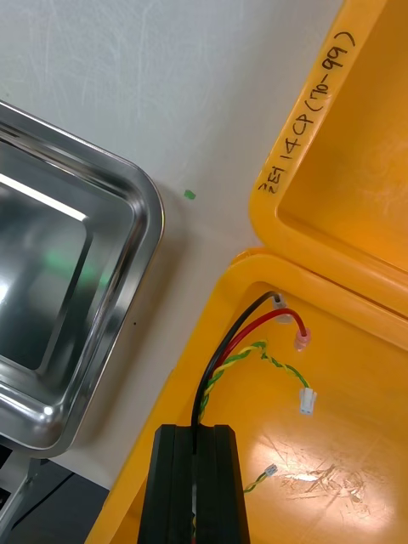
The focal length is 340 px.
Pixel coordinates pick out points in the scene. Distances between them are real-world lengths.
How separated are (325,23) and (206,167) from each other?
0.11 m

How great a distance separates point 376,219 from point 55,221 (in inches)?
9.18

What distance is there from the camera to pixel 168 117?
232mm

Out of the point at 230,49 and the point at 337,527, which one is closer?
the point at 230,49

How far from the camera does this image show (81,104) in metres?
0.24

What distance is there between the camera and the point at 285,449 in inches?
10.96

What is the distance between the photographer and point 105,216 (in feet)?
0.83

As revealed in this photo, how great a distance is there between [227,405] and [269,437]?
0.04 metres

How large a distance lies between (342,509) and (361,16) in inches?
13.78

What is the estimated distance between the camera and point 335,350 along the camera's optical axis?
9.91 inches

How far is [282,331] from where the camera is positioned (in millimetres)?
254

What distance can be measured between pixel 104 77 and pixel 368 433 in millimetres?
333

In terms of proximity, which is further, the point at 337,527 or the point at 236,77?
the point at 337,527

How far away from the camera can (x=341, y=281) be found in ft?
0.58

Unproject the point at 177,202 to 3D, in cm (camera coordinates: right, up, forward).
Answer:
(-1.4, 5.0, 24.6)

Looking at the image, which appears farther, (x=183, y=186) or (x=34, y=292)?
(x=34, y=292)

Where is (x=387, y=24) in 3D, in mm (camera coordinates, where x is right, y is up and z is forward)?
(115, 149, 200)

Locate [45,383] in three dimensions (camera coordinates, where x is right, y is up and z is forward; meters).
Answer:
(-0.135, -0.100, 0.297)

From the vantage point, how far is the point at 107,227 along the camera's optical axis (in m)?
0.26

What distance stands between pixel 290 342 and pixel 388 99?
175mm

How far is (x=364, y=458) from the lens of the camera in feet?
0.89
